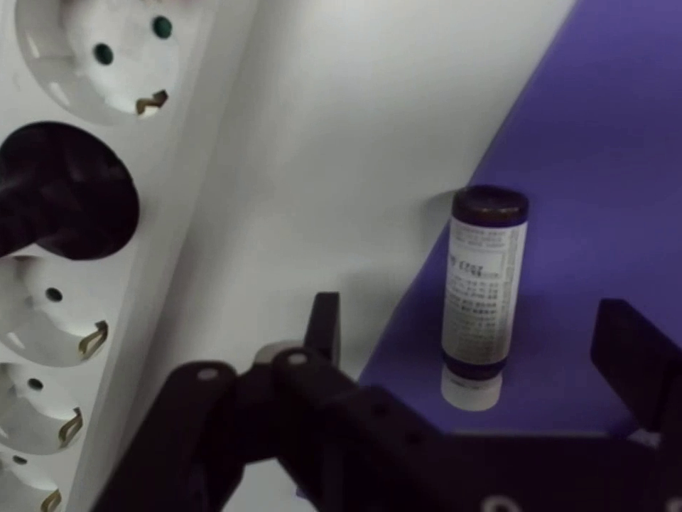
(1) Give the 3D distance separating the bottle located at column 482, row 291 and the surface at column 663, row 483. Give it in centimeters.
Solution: 9.5 cm
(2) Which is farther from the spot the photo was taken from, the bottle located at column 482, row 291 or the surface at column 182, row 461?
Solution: the bottle located at column 482, row 291
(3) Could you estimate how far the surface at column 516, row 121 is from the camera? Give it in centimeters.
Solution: 16.6 cm
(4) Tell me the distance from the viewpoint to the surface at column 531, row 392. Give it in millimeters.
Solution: 207 mm
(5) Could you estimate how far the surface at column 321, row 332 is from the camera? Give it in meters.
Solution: 0.132 m
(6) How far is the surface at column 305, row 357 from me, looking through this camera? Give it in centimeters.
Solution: 11.9 cm
